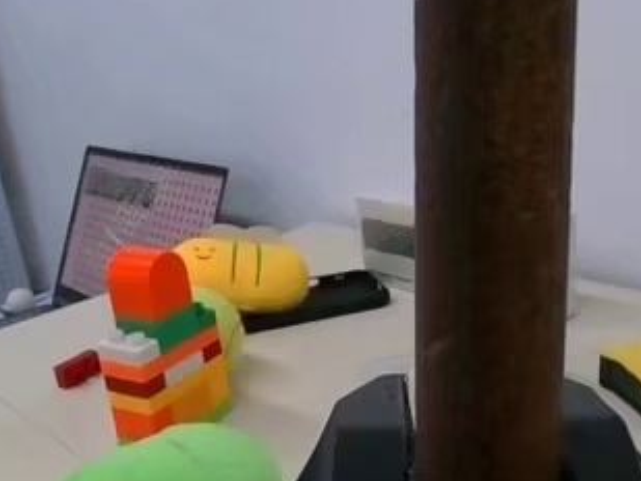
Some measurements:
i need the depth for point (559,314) Around 2.5 in.
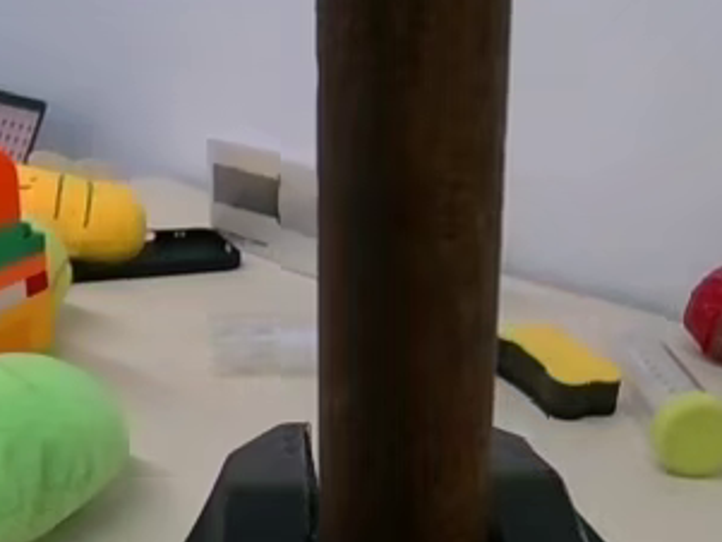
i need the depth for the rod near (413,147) Around 2.4 in.
